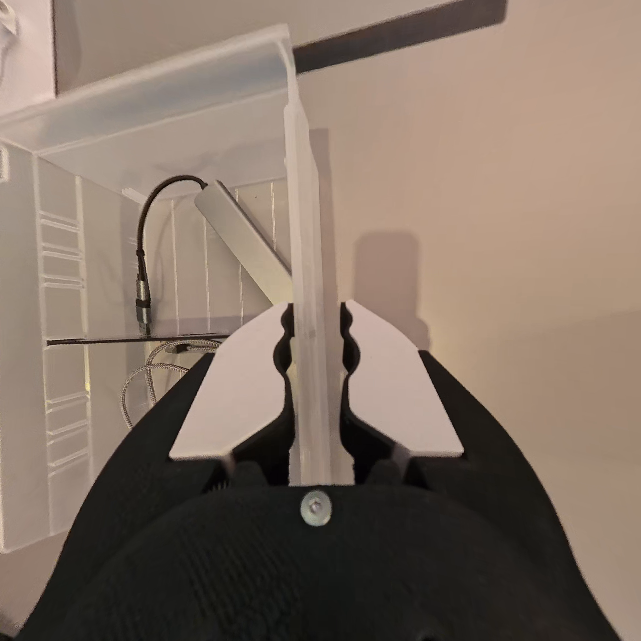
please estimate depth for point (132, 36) About 26.7 cm.
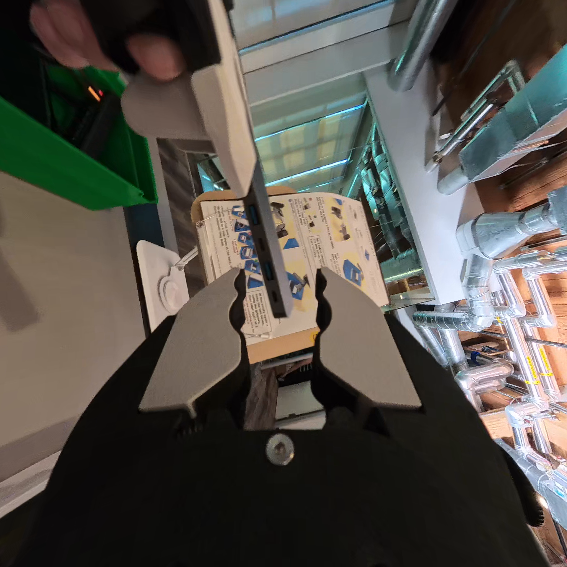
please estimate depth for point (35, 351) About 25.3 cm.
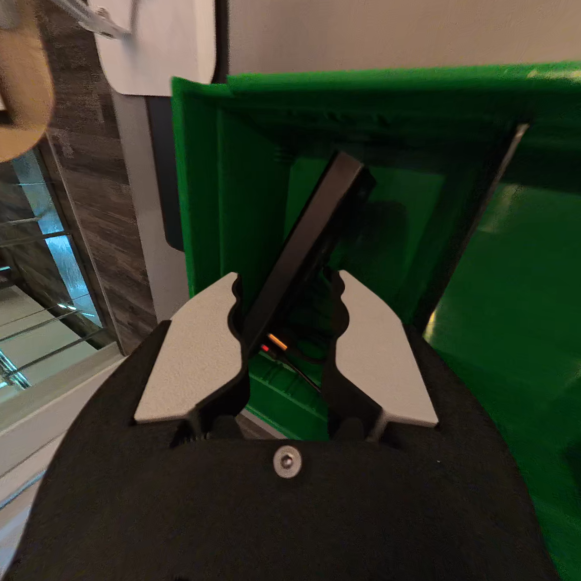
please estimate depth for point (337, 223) About 15.8 cm.
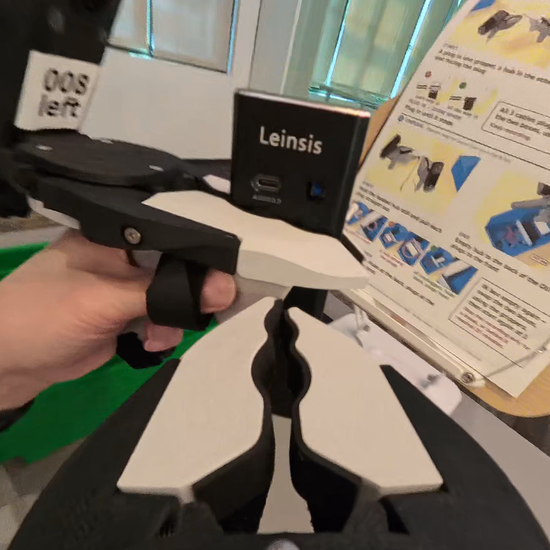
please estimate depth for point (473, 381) About 31.8 cm.
